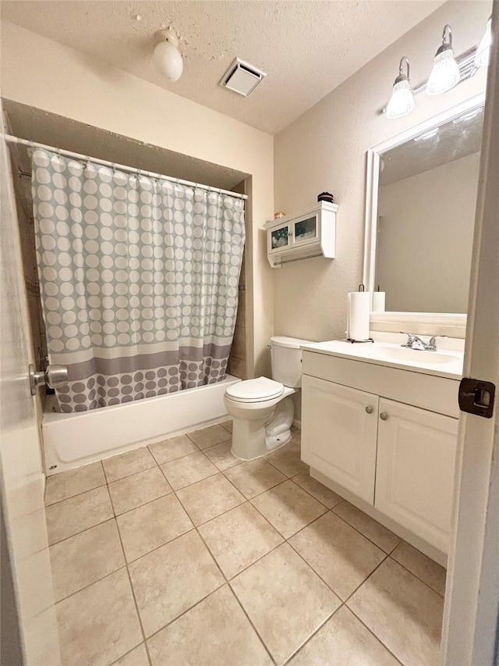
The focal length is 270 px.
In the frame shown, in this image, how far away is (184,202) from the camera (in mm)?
1927

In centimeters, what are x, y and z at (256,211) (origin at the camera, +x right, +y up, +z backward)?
(6, 99, -216)

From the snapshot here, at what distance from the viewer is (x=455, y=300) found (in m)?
1.26

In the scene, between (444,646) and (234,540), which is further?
(234,540)

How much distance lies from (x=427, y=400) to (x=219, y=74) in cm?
206

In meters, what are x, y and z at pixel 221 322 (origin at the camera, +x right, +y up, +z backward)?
(-0.24, 0.09, -2.22)

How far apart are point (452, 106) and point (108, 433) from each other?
255 centimetres

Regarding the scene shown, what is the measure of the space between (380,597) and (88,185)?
2.40 m

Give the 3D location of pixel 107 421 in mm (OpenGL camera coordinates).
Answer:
(-919, -572, -1724)

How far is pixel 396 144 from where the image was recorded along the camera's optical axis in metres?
1.42

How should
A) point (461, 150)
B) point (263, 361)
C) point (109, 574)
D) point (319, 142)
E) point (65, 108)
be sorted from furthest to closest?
point (263, 361), point (319, 142), point (65, 108), point (461, 150), point (109, 574)

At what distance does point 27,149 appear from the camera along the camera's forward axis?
4.93 feet

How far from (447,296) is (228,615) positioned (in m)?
1.57

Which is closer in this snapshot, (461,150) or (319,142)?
(461,150)

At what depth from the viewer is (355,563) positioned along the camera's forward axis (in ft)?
3.41

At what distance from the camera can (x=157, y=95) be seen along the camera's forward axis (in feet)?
5.51

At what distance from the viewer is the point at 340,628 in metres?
0.84

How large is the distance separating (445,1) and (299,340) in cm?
181

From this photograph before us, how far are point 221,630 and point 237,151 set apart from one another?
2595 mm

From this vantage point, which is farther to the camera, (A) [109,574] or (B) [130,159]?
(B) [130,159]

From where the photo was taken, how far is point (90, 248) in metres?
1.66

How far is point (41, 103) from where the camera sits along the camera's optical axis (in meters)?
1.39

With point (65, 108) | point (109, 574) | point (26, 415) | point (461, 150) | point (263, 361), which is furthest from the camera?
point (263, 361)
